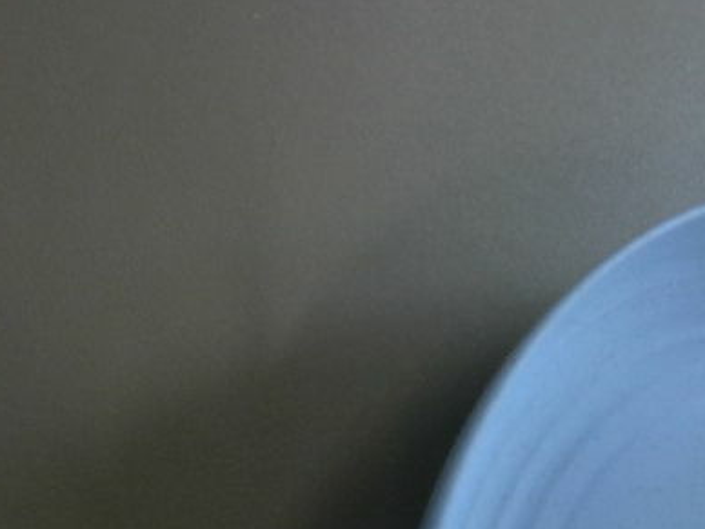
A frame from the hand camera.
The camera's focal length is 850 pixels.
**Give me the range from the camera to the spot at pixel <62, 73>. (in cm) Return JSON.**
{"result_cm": 18.4}

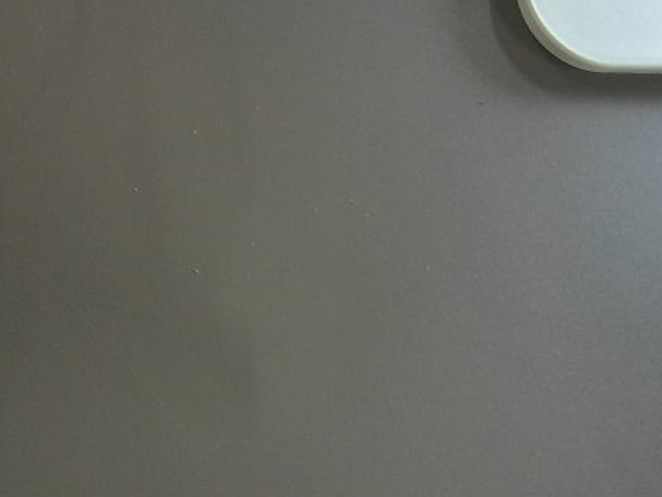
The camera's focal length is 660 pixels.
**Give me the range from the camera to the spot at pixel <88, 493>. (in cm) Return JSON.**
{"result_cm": 21.1}

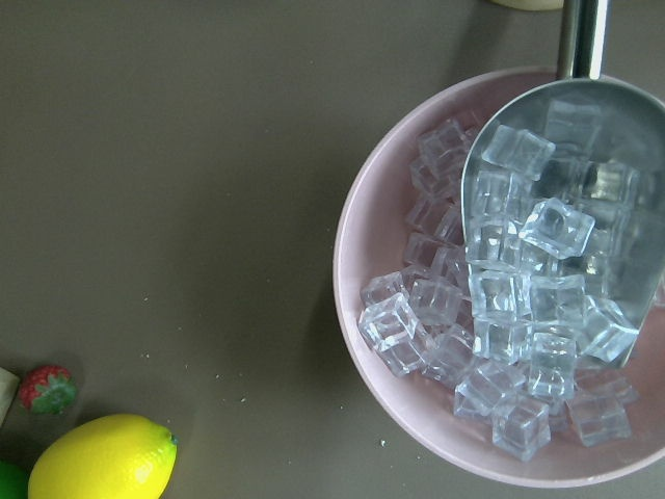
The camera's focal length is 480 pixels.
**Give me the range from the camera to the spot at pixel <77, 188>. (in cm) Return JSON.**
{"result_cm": 34.6}

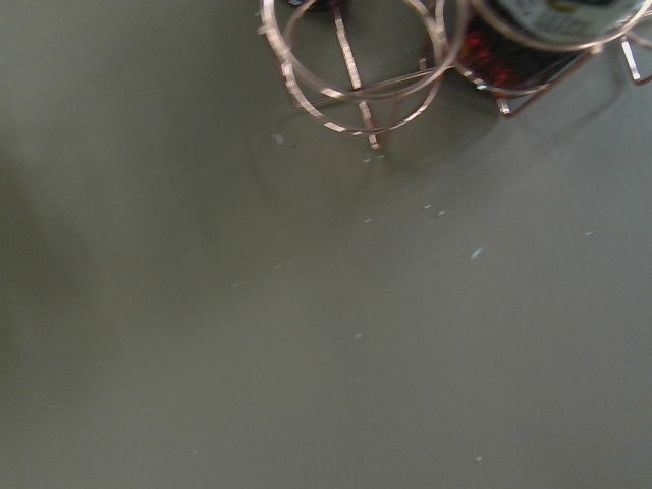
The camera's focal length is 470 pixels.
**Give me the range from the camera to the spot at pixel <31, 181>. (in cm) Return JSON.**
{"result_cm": 33.3}

